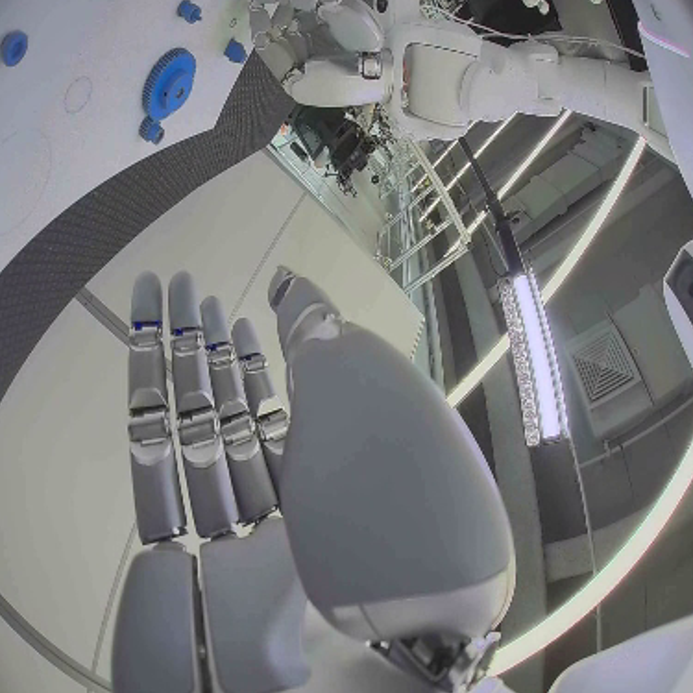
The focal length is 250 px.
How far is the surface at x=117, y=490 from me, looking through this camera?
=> about 0.653 metres
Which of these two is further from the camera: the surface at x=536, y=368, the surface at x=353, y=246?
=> the surface at x=353, y=246
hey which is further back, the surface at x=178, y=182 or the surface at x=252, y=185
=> the surface at x=252, y=185
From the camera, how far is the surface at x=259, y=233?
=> about 1.226 metres
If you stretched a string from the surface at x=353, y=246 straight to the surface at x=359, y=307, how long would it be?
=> about 0.289 metres
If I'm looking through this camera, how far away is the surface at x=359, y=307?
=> about 1.418 metres
